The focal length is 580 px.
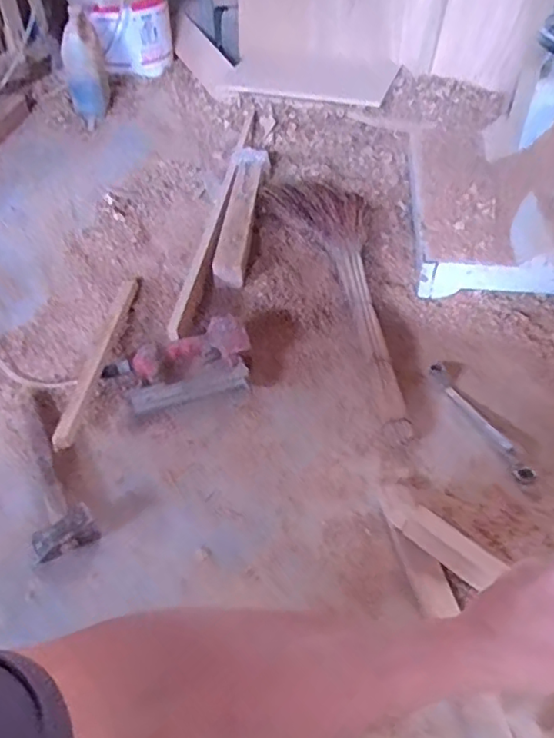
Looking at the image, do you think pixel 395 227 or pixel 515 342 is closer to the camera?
pixel 515 342

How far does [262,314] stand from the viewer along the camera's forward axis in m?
1.17

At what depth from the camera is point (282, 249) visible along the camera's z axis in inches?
51.13

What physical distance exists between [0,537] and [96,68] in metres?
1.31

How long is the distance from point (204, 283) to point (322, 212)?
335 mm

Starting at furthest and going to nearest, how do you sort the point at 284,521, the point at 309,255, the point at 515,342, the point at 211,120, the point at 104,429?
the point at 211,120 > the point at 309,255 > the point at 515,342 > the point at 104,429 > the point at 284,521

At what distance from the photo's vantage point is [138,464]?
0.91m

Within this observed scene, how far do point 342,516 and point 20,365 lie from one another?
0.67 meters

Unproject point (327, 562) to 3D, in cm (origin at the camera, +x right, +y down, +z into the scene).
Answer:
(6.9, 26.5, 79.5)

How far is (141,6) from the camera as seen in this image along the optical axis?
1.77 m

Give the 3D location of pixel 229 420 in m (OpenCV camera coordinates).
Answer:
(-0.077, 0.084, 0.951)

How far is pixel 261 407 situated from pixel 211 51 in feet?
4.82

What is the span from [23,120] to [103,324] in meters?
0.89

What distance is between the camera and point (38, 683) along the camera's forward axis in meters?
0.22

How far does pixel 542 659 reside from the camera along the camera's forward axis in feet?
1.23

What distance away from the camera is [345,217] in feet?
4.20

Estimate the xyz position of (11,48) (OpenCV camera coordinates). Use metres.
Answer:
(-0.761, -0.922, 1.667)

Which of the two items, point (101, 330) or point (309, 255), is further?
point (309, 255)

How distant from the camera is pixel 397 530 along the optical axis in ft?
2.58

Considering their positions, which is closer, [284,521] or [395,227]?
[284,521]

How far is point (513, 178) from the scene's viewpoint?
127.8 cm

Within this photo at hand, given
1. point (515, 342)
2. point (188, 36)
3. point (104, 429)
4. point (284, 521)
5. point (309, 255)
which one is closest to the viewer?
point (284, 521)

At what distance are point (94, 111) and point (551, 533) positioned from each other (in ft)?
5.28
